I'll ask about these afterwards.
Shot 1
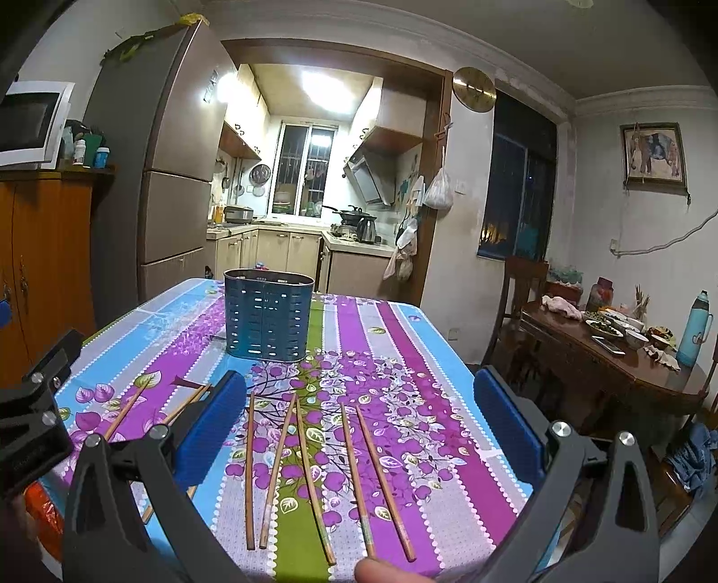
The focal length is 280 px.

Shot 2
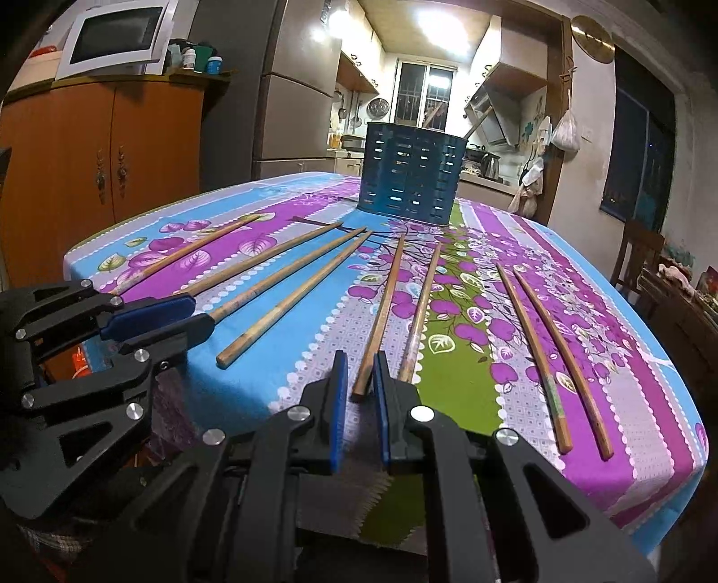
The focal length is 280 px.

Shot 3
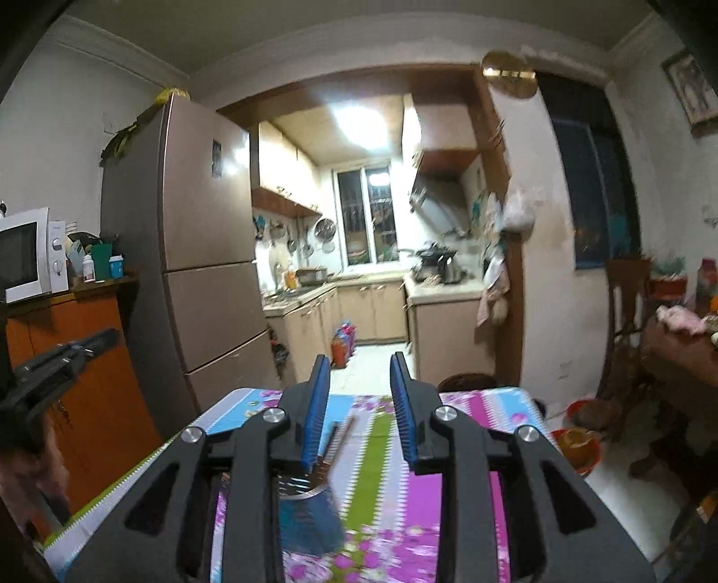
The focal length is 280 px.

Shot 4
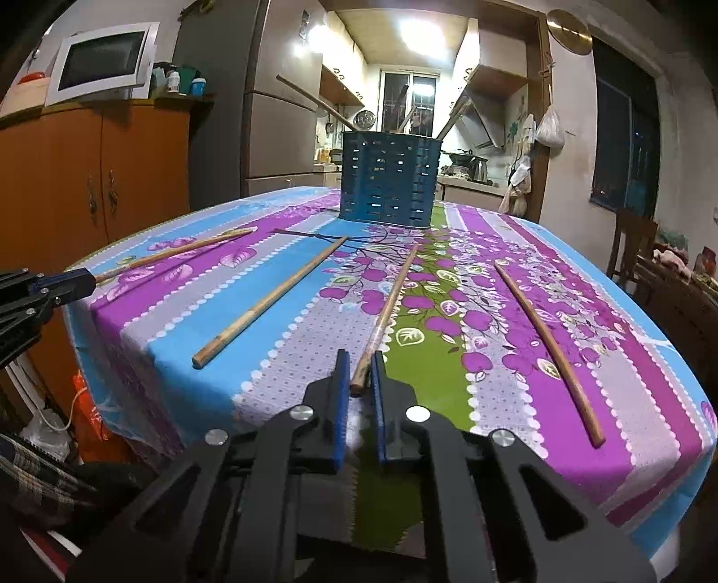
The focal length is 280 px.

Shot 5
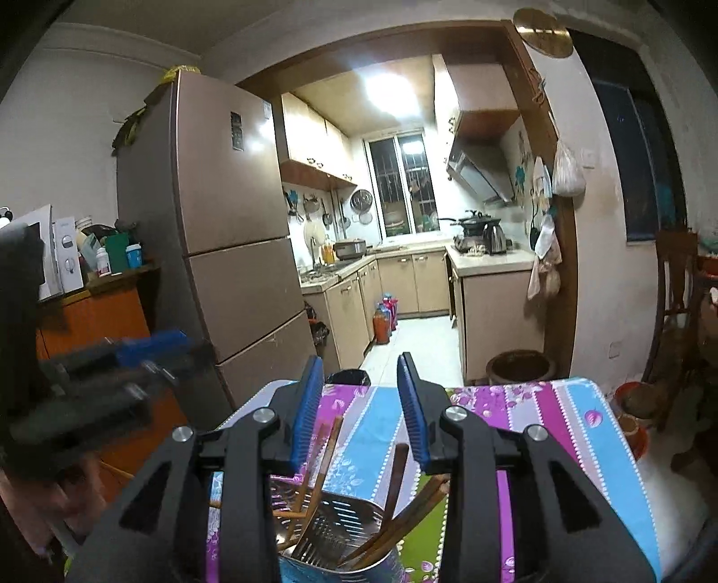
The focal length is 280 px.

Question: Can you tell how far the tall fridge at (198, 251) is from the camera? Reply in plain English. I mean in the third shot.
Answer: Around 2.9 ft.

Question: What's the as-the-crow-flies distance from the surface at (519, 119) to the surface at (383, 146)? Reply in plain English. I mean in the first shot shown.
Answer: It's about 4.0 ft.

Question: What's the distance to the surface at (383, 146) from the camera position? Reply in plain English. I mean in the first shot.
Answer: Roughly 7.0 ft.

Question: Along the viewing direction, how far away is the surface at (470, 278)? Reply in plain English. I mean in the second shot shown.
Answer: It's roughly 0.8 ft from the lens.

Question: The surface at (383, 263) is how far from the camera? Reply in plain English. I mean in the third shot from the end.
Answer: It's about 11.8 ft away.

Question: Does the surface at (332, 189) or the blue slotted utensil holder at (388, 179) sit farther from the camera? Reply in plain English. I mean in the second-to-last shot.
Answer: Looks like the surface at (332, 189).

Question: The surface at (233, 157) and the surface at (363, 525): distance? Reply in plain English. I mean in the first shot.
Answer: It's about 12.3 ft.

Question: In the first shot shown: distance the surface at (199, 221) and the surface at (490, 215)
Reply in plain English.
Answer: I'd say 6.0 ft.

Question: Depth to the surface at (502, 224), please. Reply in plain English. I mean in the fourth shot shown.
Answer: It's roughly 1.8 ft from the lens.

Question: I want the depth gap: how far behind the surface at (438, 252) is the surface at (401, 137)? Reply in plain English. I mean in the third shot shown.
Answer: Close to 2.0 ft.

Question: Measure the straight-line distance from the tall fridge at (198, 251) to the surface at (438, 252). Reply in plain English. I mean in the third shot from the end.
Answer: Around 5.5 ft, point to point.

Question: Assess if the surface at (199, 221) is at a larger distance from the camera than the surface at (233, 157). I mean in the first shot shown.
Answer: no

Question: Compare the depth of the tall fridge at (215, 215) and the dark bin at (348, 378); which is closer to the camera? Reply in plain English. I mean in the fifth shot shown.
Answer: That's the tall fridge.

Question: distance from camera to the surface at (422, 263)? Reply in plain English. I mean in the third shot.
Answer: It's about 8.2 ft away.

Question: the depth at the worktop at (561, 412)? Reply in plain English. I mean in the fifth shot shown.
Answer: I'd say 1.2 ft.

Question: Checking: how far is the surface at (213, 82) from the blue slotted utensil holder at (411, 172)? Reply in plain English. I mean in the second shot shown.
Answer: About 3.3 ft, straight-line.

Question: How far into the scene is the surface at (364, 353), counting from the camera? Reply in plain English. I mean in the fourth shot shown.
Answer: About 0.5 ft from the camera.

